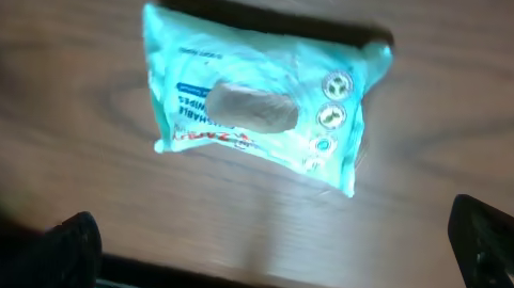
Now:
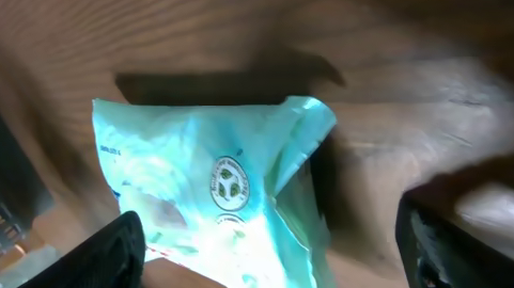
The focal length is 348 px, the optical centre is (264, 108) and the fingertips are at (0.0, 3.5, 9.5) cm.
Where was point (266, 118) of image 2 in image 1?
[363, 52]
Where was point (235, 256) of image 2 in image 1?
[324, 128]
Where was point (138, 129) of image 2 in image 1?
[243, 42]
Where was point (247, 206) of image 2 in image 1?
[349, 99]
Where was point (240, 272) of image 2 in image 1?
[319, 139]
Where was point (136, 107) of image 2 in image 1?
[211, 22]
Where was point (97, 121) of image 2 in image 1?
[171, 26]
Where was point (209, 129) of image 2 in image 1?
[320, 52]
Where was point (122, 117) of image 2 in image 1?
[211, 29]
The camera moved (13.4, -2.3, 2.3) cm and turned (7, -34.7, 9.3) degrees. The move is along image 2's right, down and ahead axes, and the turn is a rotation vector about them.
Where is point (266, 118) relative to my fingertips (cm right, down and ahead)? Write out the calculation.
In image 1: (363, 52)
Lens distortion: small
Corrected for the turn = (363, 52) rotated by (-7, 34.7, -9.3) degrees = (665, 34)
Shift in x = 665 - 266 = 399 px
Pixels from centre = 665 - 264 = 401 px
Depth = (focal length * move right - pixels from centre * move ahead) / shift = (348 * 13.4 - 401 * 2.3) / 399 = (4663.2 - 922.3) / 399 = 3740.9 / 399 = 9.4 cm
Right of the camera = (x - centre x) * depth / focal length = (266 - 264) * 9.4 / 348 = 0.1 cm
Down from the camera = (y - centre y) * depth / focal length = (118 - 108) * 9.4 / 348 = 0.3 cm
From the fingertips = (right, down, depth) - fingertips = (0.1, 0.3, 9.4) - (0.0, 3.5, 9.5) = (0.1, -3.2, -0.1) cm
Is that point where the fingertips would close? no
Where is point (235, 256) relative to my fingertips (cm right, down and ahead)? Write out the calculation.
In image 1: (324, 128)
Lens distortion: small
Corrected for the turn = (324, 128) rotated by (-7, 34.7, -9.3) degrees = (617, 152)
Shift in x = 617 - 235 = 382 px
Pixels from centre = 617 - 264 = 353 px
Depth = (focal length * move right - pixels from centre * move ahead) / shift = (348 * 13.4 - 353 * 2.3) / 382 = (4663.2 - 811.9) / 382 = 3851.3 / 382 = 10.1 cm
Right of the camera = (x - centre x) * depth / focal length = (235 - 264) * 10.1 / 348 = -0.8 cm
Down from the camera = (y - centre y) * depth / focal length = (256 - 108) * 10.1 / 348 = 4.3 cm
From the fingertips = (right, down, depth) - fingertips = (-0.8, 4.3, 10.1) - (0.0, 3.5, 9.5) = (-0.8, 0.8, 0.6) cm
Is that point where the fingertips would close? maybe
